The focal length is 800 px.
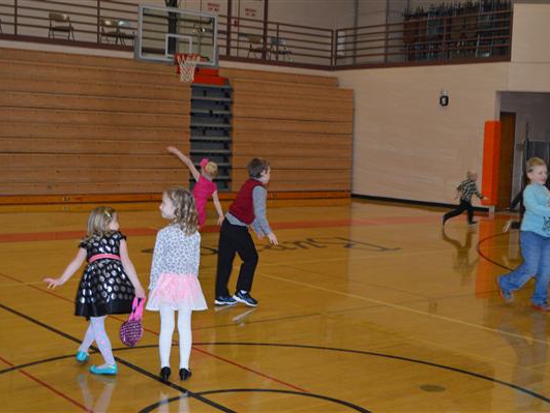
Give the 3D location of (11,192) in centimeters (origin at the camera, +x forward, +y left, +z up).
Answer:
(2023, 666, 37)

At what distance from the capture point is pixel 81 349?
637 centimetres

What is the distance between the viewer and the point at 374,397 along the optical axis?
5.72 metres

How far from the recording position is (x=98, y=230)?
233 inches

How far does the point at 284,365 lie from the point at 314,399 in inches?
34.5

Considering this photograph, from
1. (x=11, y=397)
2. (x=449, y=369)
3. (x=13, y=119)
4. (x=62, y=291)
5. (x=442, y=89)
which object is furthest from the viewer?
(x=442, y=89)

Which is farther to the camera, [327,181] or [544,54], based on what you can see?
[327,181]

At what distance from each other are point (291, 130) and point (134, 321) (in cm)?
1992

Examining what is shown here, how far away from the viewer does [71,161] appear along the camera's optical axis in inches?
838

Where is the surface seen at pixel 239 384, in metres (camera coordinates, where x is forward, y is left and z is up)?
(5.93, 0.26, -1.32)

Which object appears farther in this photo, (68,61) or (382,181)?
(382,181)

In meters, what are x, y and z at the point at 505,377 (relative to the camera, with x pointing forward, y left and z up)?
(6.40, -1.84, -1.37)

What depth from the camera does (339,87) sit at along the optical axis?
1085 inches

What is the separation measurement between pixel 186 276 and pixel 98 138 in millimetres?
16447

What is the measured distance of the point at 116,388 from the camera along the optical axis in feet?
18.8

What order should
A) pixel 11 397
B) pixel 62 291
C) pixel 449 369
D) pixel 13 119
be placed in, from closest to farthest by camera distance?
1. pixel 11 397
2. pixel 449 369
3. pixel 62 291
4. pixel 13 119

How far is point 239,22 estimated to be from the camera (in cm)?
2700

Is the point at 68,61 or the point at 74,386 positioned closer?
the point at 74,386

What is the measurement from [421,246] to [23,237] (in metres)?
7.25

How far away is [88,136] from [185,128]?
117 inches

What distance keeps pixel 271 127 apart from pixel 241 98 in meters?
1.41

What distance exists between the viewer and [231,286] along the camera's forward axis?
33.9ft

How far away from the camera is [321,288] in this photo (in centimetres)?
1016
